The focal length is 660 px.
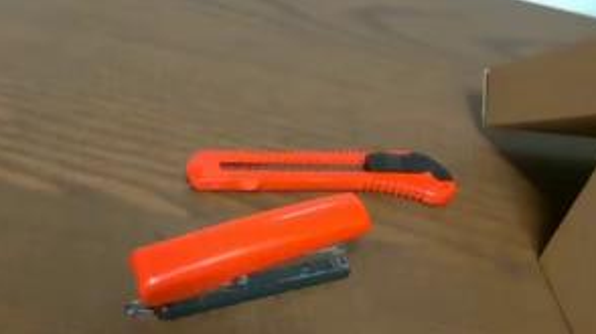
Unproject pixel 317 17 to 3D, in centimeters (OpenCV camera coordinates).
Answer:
(1.5, -11.4, 50.1)

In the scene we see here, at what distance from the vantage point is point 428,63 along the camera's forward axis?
19.06 inches

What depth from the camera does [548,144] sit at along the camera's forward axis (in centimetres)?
43.4

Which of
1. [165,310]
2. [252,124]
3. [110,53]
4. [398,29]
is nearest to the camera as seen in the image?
[165,310]

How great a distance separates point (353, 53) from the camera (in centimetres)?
47.2

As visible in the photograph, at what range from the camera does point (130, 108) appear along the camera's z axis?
1.236ft

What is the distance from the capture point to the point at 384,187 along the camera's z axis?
1.171ft

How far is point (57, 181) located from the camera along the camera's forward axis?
1.062ft

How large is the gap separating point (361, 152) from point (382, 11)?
19.0 cm

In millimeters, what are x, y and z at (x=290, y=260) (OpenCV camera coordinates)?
(-3, 42, 301)

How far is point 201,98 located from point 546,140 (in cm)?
22.9

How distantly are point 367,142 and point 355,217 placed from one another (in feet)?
0.383

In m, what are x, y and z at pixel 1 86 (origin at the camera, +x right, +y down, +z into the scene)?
(-0.164, -0.045, 0.368)

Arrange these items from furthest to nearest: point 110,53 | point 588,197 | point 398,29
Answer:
point 398,29 > point 110,53 > point 588,197

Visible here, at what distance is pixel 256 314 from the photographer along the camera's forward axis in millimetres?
287

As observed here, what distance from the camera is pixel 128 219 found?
313 mm

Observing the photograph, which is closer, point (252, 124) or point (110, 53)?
point (252, 124)

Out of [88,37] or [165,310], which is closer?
[165,310]

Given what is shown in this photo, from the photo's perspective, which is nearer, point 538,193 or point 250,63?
point 538,193

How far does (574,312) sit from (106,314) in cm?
21.7

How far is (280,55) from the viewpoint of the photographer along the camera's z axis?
0.450m

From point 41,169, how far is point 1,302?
0.081 metres

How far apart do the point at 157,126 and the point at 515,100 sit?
0.204m
